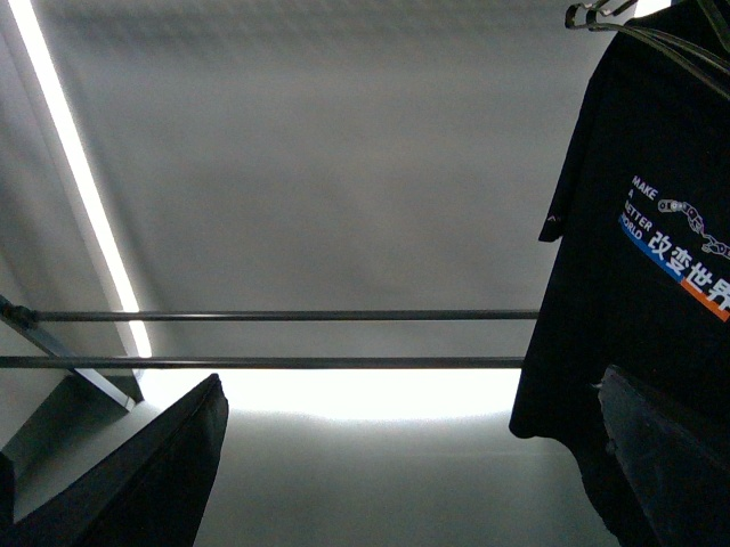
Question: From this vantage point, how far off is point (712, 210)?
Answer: 47.1 centimeters.

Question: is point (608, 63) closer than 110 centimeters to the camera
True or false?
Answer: True.

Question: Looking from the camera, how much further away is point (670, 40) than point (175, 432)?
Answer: 32.3 centimeters.

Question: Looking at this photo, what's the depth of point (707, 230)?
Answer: 48.2 centimeters.

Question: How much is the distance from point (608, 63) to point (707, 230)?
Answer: 24.2 centimeters.

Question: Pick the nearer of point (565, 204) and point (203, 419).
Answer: Point (203, 419).

